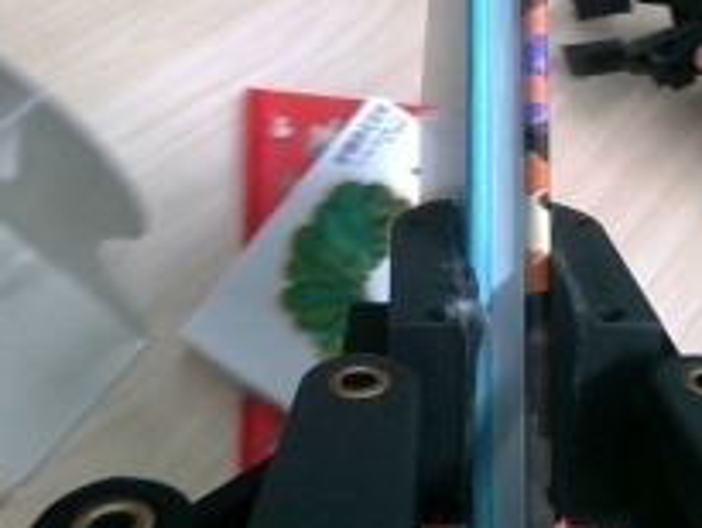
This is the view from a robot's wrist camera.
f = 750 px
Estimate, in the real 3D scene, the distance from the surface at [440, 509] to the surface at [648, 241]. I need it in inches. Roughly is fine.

17

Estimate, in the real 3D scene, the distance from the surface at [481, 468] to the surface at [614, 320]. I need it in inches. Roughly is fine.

1

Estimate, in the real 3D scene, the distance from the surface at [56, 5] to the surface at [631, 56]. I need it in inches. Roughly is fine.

14

